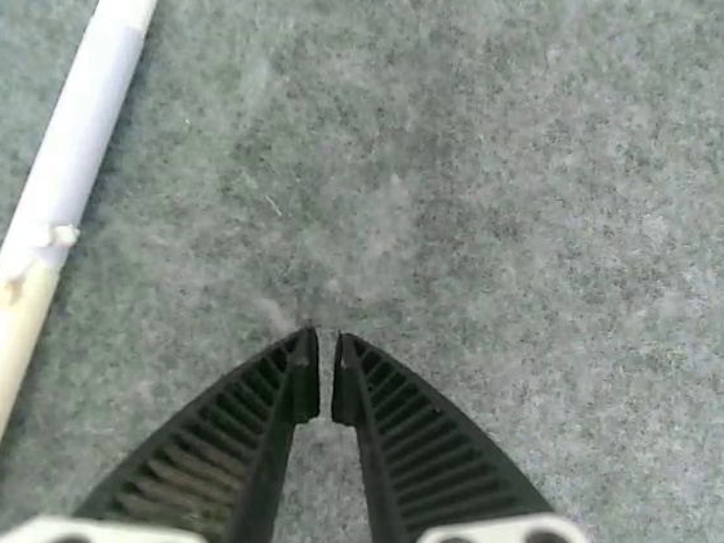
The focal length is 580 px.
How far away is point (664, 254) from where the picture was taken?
177mm

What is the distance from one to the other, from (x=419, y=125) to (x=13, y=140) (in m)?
0.10

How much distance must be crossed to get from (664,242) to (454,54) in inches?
3.39

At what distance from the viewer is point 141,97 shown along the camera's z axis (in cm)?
13.9

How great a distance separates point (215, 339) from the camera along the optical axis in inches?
5.45

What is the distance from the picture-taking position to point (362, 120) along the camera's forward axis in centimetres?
15.4

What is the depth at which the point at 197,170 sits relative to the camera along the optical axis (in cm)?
14.1

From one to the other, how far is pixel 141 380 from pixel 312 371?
0.04 meters

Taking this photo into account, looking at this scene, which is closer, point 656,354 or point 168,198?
point 168,198

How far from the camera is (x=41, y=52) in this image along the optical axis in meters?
0.14

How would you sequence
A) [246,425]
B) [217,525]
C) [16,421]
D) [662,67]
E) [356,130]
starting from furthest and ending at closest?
1. [662,67]
2. [356,130]
3. [16,421]
4. [246,425]
5. [217,525]

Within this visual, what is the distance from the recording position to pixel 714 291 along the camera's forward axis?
7.14 inches

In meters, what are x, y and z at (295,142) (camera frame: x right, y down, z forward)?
(-0.017, -0.033, 0.148)

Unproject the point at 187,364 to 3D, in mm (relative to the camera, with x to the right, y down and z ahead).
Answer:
(-40, 22, 136)

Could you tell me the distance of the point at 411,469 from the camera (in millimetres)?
91

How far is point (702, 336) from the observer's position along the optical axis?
0.586 feet

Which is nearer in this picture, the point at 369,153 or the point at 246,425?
the point at 246,425

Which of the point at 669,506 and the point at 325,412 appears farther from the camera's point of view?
the point at 669,506

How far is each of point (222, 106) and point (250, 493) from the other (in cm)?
9.6

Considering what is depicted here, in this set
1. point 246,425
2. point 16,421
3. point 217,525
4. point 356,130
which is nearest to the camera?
point 217,525

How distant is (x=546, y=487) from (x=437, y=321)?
0.06 m

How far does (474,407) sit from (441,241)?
4.5cm

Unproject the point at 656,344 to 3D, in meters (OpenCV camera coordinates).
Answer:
(0.088, 0.022, 0.173)
